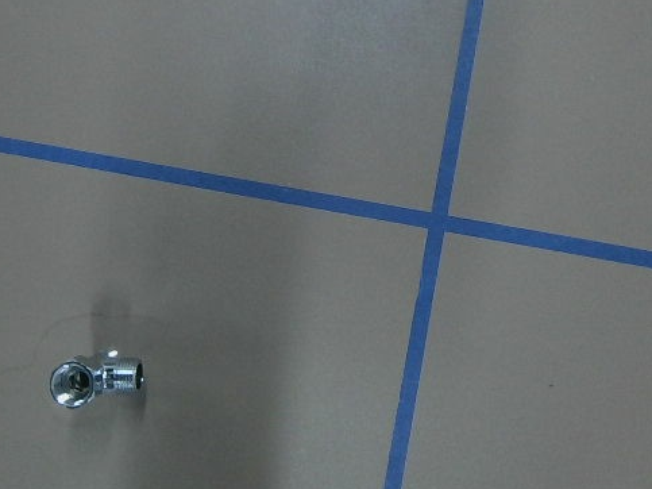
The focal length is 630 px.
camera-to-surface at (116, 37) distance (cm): 38.9
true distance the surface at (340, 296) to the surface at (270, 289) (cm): 4.3
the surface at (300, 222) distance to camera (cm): 38.8
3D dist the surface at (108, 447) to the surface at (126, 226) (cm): 13.6
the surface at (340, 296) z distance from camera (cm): 38.7
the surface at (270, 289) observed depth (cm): 38.7
